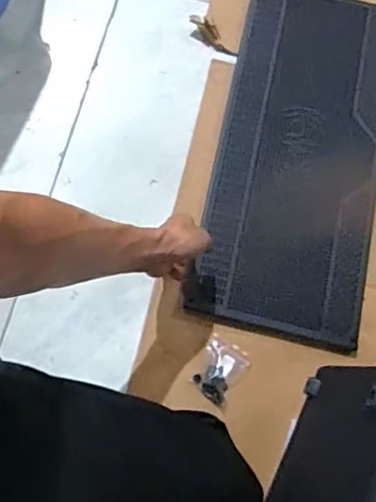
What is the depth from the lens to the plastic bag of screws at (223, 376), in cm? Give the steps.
Opposite edges: (236, 346), (204, 398)
Actual size across the view ~ 8.0 cm
Size in the image = sqrt((236 - 204)**2 + (398 - 346)**2) = 61 px
Focal length ~ 550 px
Depth = focal length * actual size / size in the image = 550 * 8.0 / 61 = 72.1 cm
